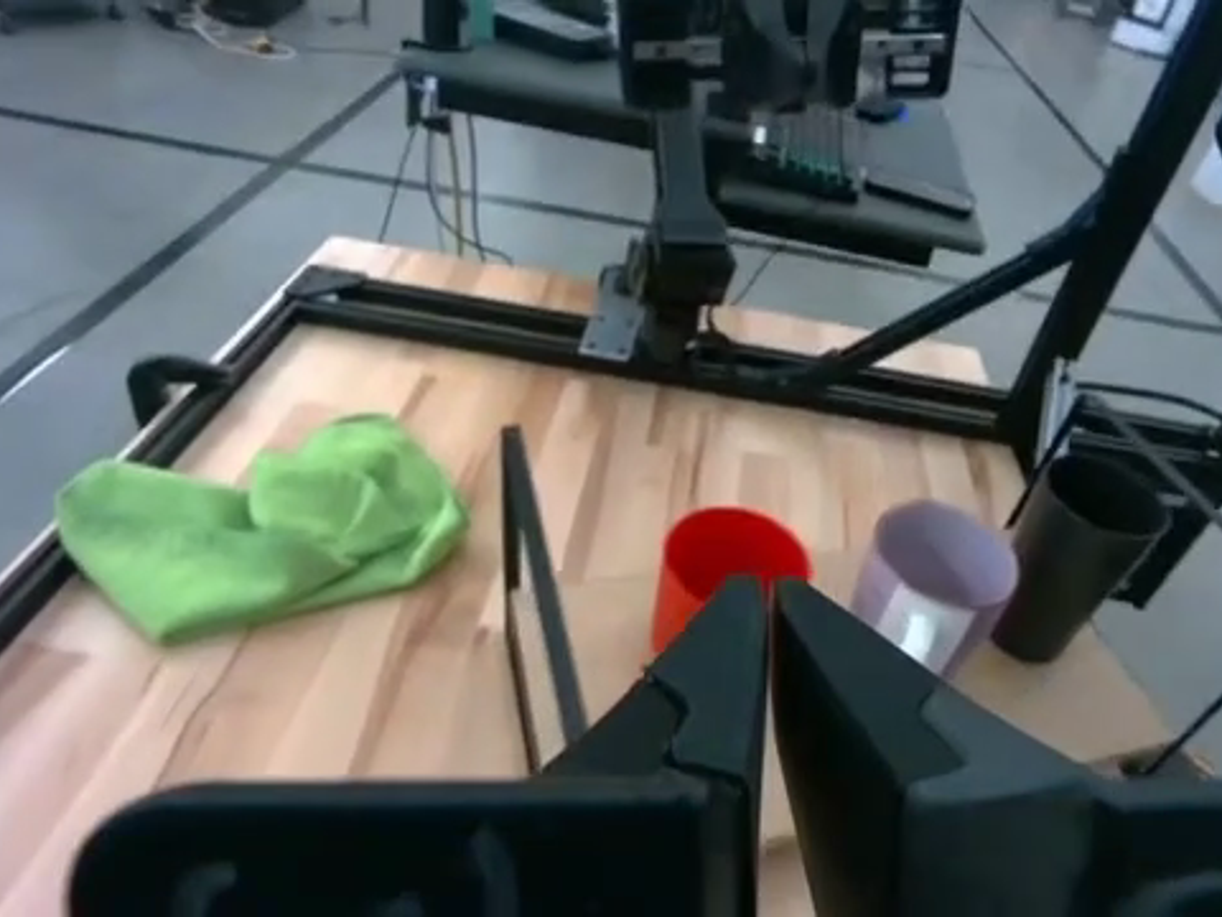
Input: How wide is the black cup @ column 1088, row 551 from the gripper's point of view? Reply in plain English.
Output: That'd be about 2.7 inches.
Input: What does the black cup @ column 1088, row 551 measure lengthwise? Reply in plain English.
Output: Around 5.6 inches, longest side.
Input: What's the z-distance of the black cup @ column 1088, row 551 from the camera? Reply in plain English.
Output: About 19.5 inches.
